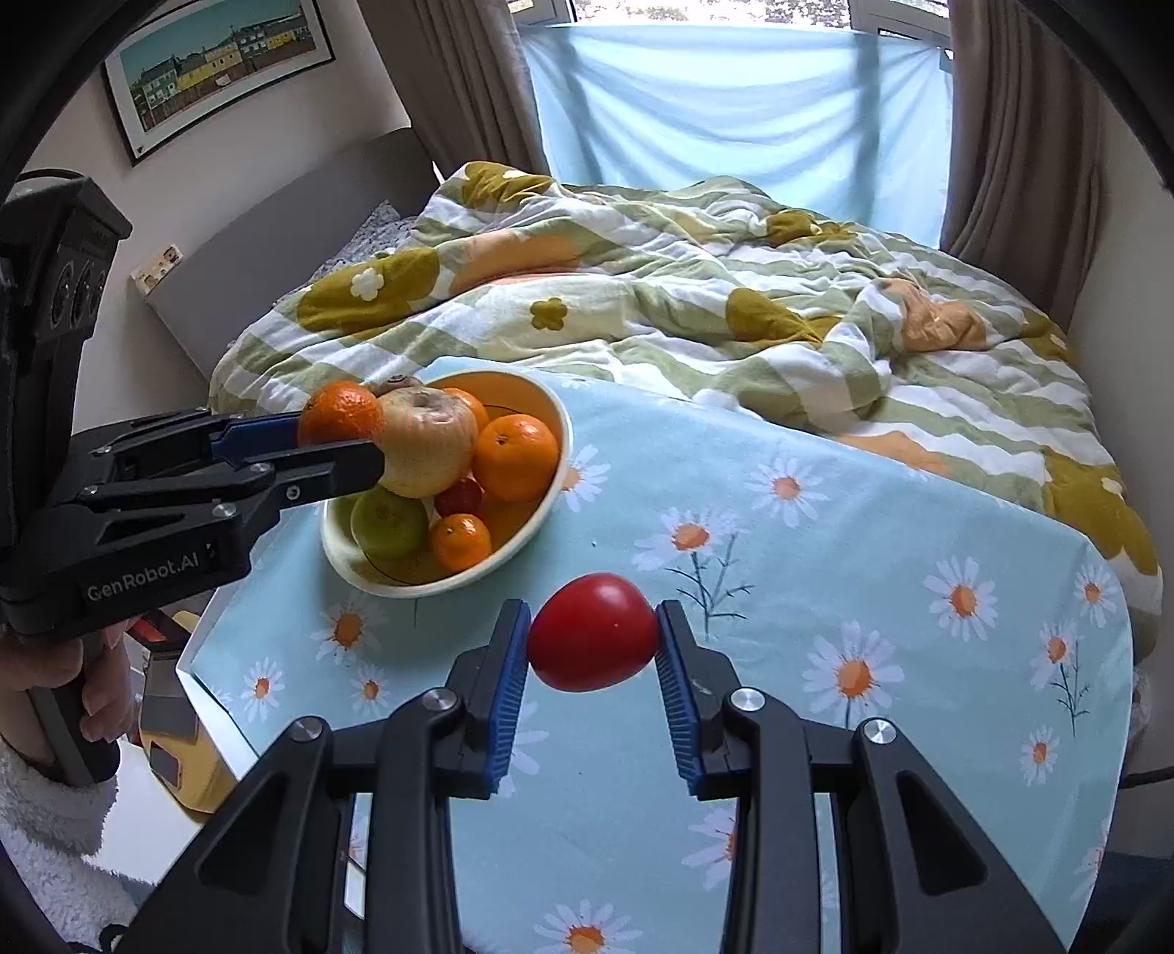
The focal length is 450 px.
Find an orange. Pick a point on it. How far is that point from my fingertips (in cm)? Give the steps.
Where the fingertips would meet: pixel (592, 626), depth: about 12.9 cm
Orange: pixel (515, 455), depth: about 27.6 cm
Forward = object depth - fingertip depth = 27.6 - 12.9 = 14.7 cm
Right of the fingertips: about -4.6 cm
Down from the fingertips: about -6.5 cm
Distance = sqrt(forward^2 + right^2 + down^2) = sqrt(14.7^2 + (-4.6)^2 + (-6.5)^2) = 16.7 cm
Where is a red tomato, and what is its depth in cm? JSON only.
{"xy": [596, 630], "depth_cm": 10.4}
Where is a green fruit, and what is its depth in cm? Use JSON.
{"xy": [389, 525], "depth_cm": 26.5}
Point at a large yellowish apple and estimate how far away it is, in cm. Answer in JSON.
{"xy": [425, 442], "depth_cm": 23.6}
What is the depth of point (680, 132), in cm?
103.7
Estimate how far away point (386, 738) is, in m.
0.063
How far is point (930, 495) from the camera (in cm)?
25.5
